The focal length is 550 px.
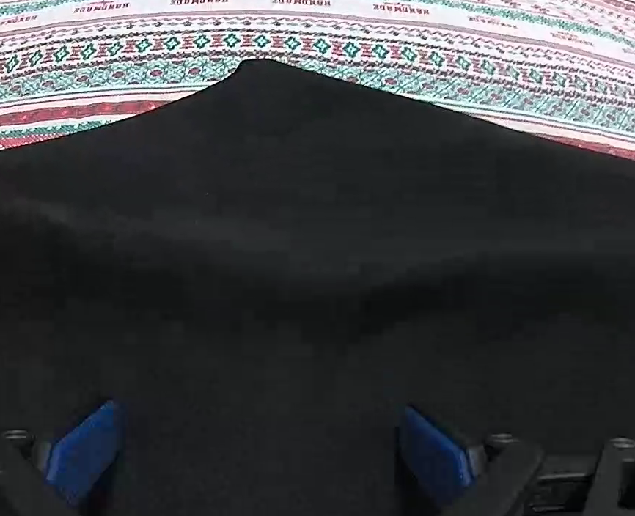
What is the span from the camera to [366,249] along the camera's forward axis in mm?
192

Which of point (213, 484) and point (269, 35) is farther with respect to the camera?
point (269, 35)

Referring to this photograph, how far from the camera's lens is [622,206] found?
232mm

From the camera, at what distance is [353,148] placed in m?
0.231

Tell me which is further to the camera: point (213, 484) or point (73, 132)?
point (73, 132)

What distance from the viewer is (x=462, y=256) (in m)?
0.193

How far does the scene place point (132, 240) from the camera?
0.179 meters

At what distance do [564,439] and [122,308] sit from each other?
14.7cm

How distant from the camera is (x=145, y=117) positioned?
9.09 inches

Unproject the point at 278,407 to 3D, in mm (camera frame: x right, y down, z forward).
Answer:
(-11, 43, 152)

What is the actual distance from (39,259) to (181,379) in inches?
2.73

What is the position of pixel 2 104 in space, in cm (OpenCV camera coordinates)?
(-17.0, -8.7, 25.5)

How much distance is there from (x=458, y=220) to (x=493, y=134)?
6.3 cm

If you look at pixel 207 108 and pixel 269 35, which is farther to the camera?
pixel 269 35

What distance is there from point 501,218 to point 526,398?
0.268 feet

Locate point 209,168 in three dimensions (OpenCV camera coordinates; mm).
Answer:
(-43, -36, 213)

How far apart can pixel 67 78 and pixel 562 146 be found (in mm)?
268

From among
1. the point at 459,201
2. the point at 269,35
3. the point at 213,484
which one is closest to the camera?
the point at 213,484

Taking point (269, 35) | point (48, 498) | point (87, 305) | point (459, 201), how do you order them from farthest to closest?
1. point (269, 35)
2. point (459, 201)
3. point (87, 305)
4. point (48, 498)

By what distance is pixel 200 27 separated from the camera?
312 mm

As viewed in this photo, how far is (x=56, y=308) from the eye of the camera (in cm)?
16.4

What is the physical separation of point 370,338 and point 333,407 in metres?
0.025

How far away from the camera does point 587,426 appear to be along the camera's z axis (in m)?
0.154
